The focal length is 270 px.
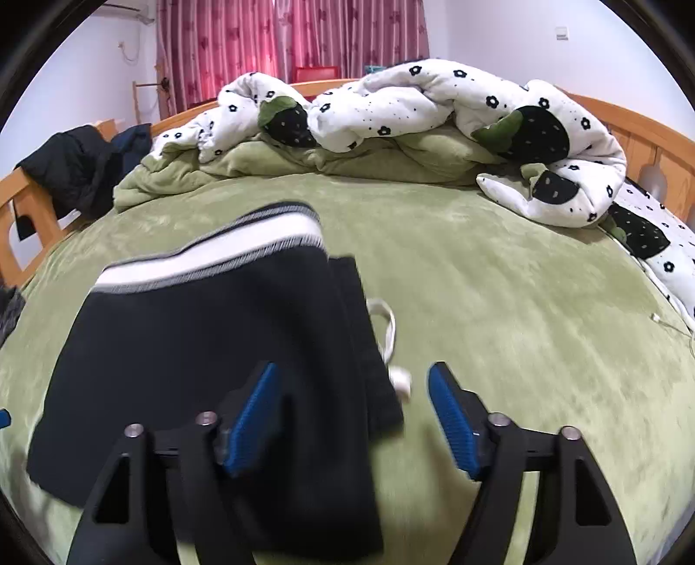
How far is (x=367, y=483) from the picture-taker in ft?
0.38

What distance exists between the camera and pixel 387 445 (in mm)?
151

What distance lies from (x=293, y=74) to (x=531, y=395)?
2340mm

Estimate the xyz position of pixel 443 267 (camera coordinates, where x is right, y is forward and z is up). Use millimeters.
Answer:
(103, 292, 33)

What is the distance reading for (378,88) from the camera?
433 mm

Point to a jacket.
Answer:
(74,170)

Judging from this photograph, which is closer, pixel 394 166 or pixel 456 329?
pixel 456 329

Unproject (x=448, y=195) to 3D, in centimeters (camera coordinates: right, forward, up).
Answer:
(18.4, 46.7, 19.5)

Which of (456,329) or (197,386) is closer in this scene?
(197,386)

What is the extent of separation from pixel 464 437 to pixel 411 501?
0.298ft

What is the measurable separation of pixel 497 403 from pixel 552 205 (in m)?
0.39

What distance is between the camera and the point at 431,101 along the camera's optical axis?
0.41 m

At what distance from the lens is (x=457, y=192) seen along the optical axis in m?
0.48

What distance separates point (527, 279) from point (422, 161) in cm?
34.9

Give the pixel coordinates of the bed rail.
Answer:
[31,204]

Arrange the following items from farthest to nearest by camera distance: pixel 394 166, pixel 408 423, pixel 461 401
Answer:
pixel 394 166 → pixel 408 423 → pixel 461 401

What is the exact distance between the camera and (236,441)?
0.07m

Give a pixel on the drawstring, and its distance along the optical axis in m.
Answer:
(389, 330), 0.225 m

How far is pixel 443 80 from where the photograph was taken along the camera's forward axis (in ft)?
1.17

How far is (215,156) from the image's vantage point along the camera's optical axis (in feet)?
1.93
